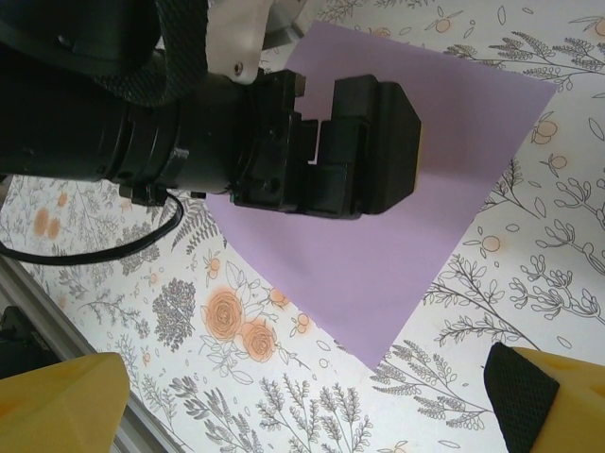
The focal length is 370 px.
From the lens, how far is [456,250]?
21.4cm

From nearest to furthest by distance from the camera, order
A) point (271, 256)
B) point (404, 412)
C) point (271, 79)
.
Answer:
point (271, 79), point (404, 412), point (271, 256)

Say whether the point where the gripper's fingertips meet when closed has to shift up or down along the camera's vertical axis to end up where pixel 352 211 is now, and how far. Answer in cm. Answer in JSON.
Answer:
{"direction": "up", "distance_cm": 4.2}

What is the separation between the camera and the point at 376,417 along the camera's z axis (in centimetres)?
22.1

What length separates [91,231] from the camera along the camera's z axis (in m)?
0.42

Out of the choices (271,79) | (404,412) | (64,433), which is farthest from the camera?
(404,412)

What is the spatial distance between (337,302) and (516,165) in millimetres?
136

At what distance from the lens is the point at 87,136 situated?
0.395 ft

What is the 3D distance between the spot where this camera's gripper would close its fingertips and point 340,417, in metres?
0.17

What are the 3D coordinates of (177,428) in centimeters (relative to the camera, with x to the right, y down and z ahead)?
(-10.6, 16.9, 30.4)

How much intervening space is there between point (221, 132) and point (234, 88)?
0.075 ft

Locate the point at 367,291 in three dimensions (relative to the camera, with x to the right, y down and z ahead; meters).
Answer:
(0.040, 0.042, 0.238)

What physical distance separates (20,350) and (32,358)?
0.053ft

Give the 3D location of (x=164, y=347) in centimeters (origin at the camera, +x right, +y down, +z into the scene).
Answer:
(-12.6, 10.9, 32.8)

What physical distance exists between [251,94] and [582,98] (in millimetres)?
174

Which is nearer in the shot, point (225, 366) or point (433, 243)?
point (433, 243)

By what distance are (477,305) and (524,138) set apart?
3.84 inches

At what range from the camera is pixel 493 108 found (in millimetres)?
217

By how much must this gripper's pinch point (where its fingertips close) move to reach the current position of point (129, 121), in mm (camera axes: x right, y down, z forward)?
(-62, -72, 33)

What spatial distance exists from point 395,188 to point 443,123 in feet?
0.29

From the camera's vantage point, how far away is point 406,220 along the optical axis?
0.23 m

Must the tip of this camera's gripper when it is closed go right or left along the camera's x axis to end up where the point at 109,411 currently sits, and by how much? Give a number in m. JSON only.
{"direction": "left", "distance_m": 0.047}

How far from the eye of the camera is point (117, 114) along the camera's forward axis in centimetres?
12.3

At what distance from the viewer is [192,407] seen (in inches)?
11.77

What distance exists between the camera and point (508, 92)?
0.21 meters

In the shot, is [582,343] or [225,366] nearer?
[582,343]
